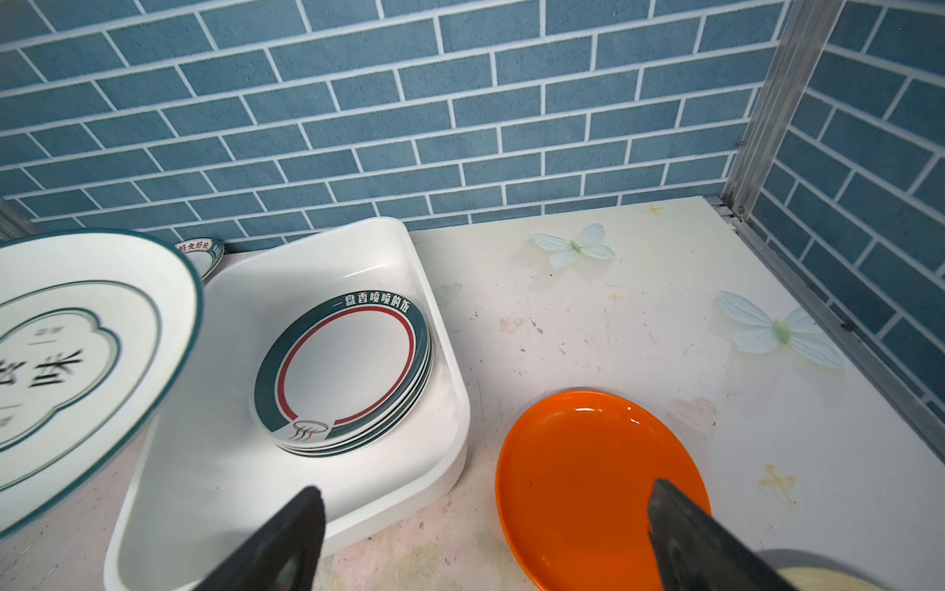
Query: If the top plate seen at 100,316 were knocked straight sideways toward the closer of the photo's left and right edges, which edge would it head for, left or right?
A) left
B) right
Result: A
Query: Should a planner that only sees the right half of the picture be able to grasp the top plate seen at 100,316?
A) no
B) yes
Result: A
